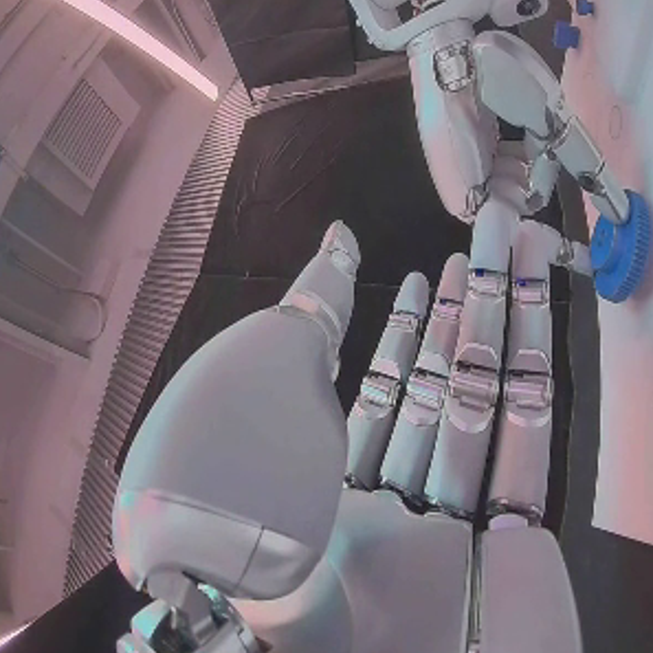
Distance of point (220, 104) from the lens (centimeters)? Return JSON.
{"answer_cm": 159.8}

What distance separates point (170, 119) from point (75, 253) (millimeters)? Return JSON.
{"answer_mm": 997}

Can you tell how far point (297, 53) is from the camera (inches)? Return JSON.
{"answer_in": 41.8}

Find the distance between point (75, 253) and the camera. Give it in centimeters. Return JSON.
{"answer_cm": 148.0}

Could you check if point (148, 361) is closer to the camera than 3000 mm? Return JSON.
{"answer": true}

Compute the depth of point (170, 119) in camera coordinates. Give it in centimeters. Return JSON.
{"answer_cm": 177.0}

